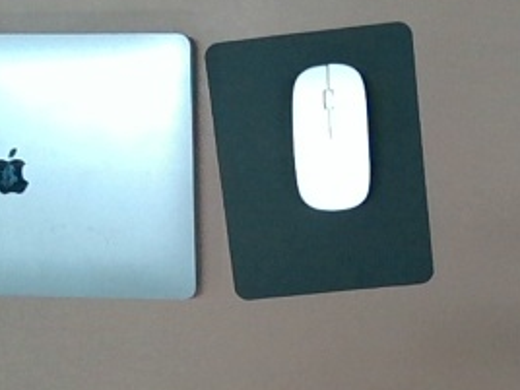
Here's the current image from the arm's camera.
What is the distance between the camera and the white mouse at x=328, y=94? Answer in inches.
It's about 23 in away.

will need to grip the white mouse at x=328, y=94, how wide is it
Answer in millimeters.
That'd be about 57 mm.

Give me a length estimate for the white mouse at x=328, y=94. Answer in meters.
My estimate is 0.11 m.

